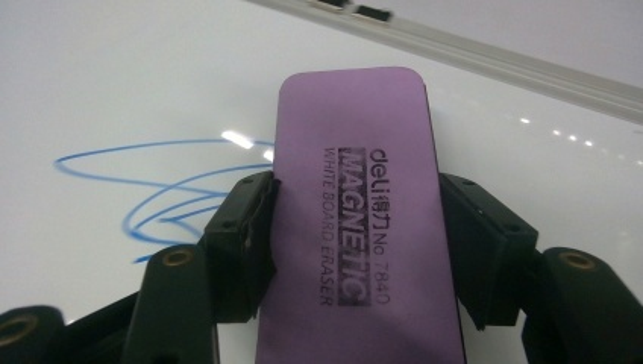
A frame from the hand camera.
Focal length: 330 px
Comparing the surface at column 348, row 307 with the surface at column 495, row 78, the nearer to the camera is the surface at column 348, row 307.
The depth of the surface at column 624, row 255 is 11.3 cm.
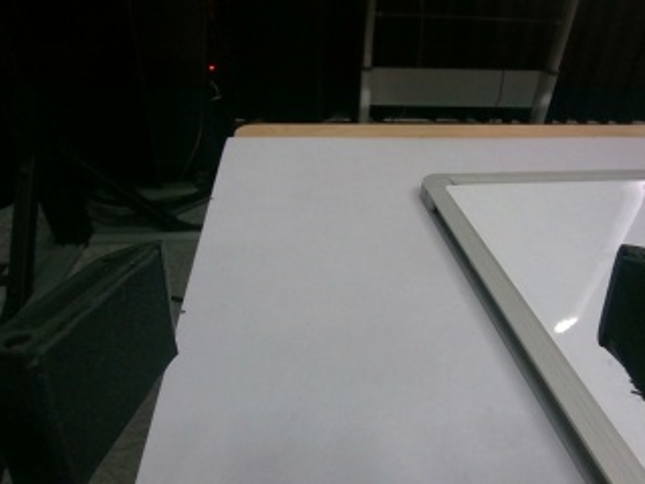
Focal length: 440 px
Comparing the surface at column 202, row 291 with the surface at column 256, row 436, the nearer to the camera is the surface at column 256, row 436.
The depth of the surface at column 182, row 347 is 22.4 cm.
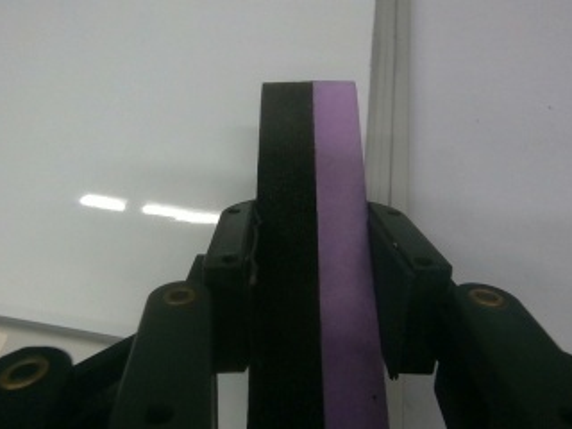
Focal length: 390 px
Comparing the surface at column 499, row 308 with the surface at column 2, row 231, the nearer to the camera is the surface at column 499, row 308.
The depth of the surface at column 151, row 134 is 17.6 cm.
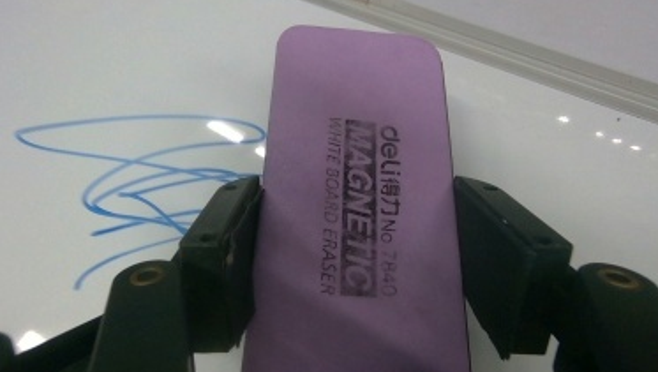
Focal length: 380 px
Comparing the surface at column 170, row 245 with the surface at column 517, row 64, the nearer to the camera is the surface at column 170, row 245.
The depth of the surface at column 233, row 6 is 18.2 cm.
